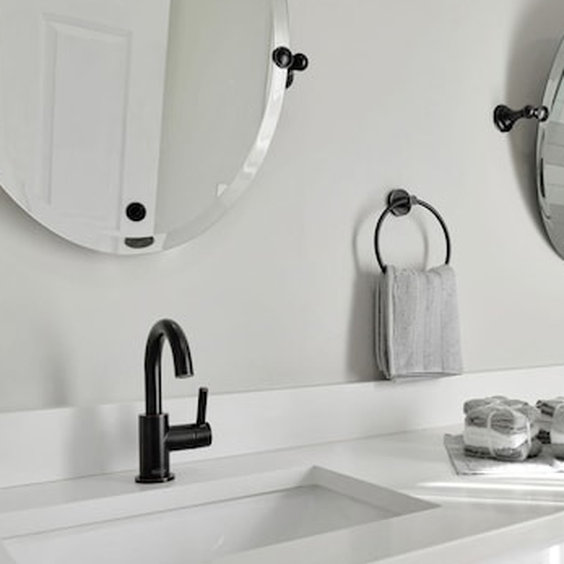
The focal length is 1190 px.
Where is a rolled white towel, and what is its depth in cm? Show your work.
Position in the image: (499, 431)
Endpoints: (465, 423), (538, 442)
Span in pixels = sqrt((538 - 465)^2 + (442 - 423)^2) = 75 px
Real span: about 10.9 cm
Distance from the camera = focal length * real span / span in pixels = 1190 * 10.9 / 75 = 172.9 cm
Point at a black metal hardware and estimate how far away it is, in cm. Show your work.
Position in the image: (156, 416)
Endpoints: (164, 481), (169, 319)
Span in pixels = sqrt((169 - 164)^2 + (481 - 319)^2) = 162 px
Real span: about 21.7 cm
Distance from the camera = focal length * real span / span in pixels = 1190 * 21.7 / 162 = 159.4 cm
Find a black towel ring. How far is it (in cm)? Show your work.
Position in the image: (402, 208)
Endpoints: (381, 215), (449, 231)
Span in pixels = sqrt((449 - 381)^2 + (231 - 215)^2) = 70 px
Real span: about 11.7 cm
Distance from the camera = focal length * real span / span in pixels = 1190 * 11.7 / 70 = 198.9 cm
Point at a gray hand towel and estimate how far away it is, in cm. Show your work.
Position in the image: (418, 324)
Endpoints: (416, 270), (418, 376)
Span in pixels = sqrt((418 - 416)^2 + (376 - 270)^2) = 106 px
Real span: about 17.3 cm
Distance from the camera = focal length * real span / span in pixels = 1190 * 17.3 / 106 = 194.2 cm
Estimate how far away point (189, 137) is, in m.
1.742
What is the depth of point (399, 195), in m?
1.994
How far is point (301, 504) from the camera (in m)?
1.668
